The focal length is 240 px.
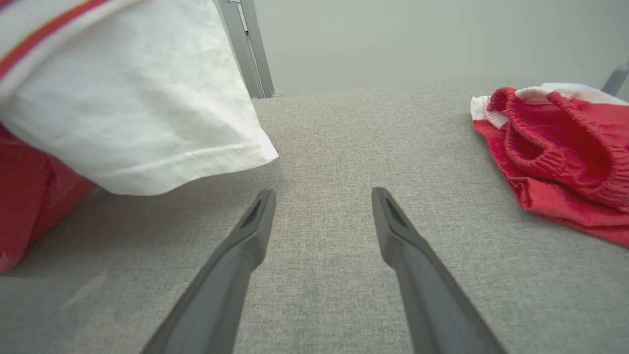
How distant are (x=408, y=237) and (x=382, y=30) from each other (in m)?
0.63

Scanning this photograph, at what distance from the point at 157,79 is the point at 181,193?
114 millimetres

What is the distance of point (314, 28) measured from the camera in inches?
22.65

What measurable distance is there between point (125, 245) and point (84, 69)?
5.13 inches

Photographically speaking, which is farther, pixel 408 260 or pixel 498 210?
pixel 498 210

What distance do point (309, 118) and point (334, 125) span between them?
3.7cm

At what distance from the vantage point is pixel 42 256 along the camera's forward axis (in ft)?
0.58

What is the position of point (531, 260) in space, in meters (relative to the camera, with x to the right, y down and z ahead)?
(0.128, 0.050, 0.137)

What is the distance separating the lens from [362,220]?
0.17 meters

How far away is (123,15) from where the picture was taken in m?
0.11

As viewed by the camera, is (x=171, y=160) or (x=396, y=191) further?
(x=396, y=191)

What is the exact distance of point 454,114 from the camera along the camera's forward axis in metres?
0.26

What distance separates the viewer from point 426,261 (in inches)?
2.72

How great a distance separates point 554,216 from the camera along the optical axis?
0.470 ft

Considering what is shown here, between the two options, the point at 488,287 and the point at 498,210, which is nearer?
the point at 488,287

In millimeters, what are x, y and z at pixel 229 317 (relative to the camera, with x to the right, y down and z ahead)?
(-22, 37, 63)

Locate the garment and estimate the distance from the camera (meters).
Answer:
(137,98), 0.116 meters

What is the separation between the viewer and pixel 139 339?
130mm
